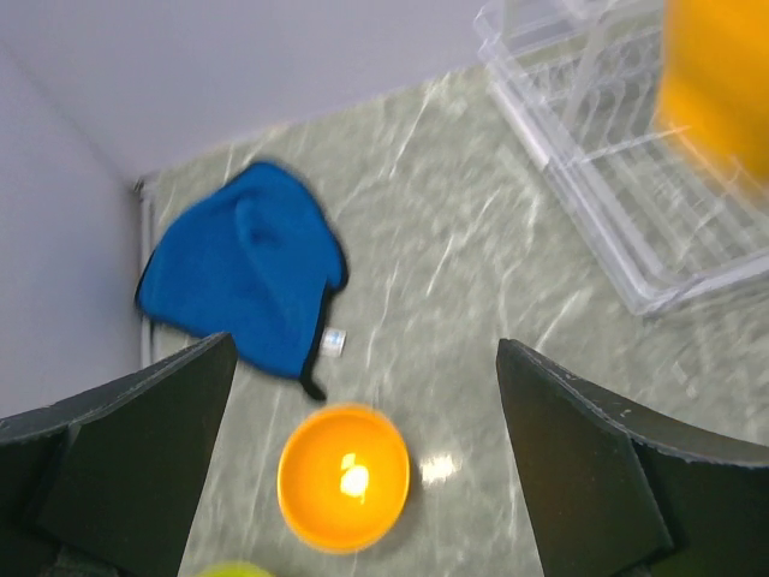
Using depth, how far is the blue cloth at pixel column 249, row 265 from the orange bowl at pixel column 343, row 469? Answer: 27.0 cm.
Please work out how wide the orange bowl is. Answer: 11.0 cm.
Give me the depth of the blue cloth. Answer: 56.7 cm.
